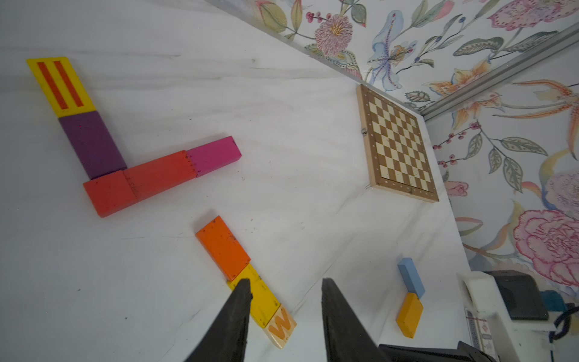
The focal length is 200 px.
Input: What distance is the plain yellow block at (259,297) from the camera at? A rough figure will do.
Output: 22 centimeters
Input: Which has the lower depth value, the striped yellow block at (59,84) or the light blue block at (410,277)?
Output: The striped yellow block
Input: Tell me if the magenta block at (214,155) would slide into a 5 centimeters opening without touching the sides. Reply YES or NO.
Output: YES
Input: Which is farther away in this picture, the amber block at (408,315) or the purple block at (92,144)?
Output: The amber block
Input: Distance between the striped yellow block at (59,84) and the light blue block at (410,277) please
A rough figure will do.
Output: 53 centimeters
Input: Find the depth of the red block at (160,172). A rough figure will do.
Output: 21 centimeters
